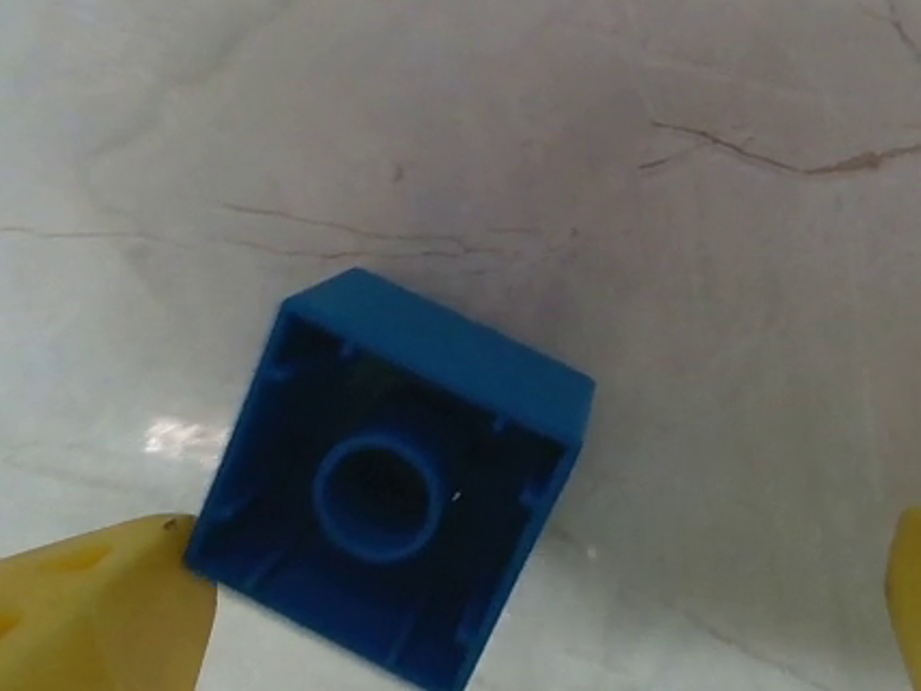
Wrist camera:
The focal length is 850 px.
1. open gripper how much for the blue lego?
3.2 centimeters
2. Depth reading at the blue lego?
8.4 centimeters
